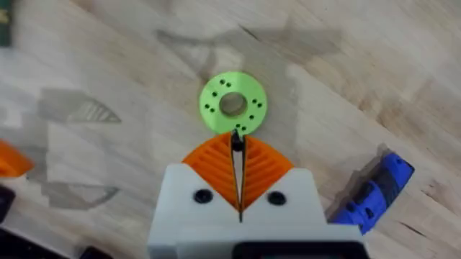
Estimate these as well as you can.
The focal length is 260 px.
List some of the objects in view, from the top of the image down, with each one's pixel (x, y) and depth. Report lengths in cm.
green ring with holes: [253, 116], 35.2 cm
blue utility knife: [374, 197], 37.1 cm

